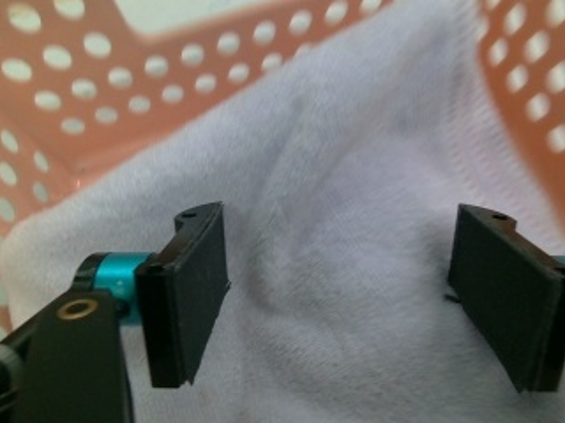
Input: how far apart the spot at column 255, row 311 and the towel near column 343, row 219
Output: 4.7 cm
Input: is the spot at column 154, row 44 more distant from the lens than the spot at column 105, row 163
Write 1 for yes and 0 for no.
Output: 0
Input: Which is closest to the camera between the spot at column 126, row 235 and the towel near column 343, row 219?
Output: the spot at column 126, row 235
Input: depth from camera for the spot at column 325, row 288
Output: 14.0 cm
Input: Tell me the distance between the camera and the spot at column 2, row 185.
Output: 15.0 cm
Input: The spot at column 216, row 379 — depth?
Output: 13.0 cm
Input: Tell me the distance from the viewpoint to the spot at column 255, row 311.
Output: 13.7 cm
